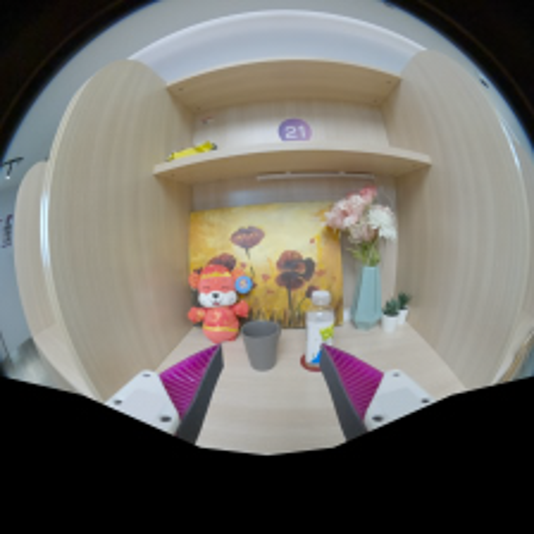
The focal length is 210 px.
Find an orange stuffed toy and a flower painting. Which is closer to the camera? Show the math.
Orange stuffed toy: at (215, 284), depth ≈ 57.0 cm
Flower painting: at (287, 253), depth ≈ 64.1 cm
Comparison: 57.0 < 64.1
Closer: orange stuffed toy
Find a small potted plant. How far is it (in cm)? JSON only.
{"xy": [389, 315], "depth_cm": 55.3}
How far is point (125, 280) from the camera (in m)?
0.374
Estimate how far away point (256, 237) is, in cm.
65.5
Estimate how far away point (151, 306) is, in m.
0.464
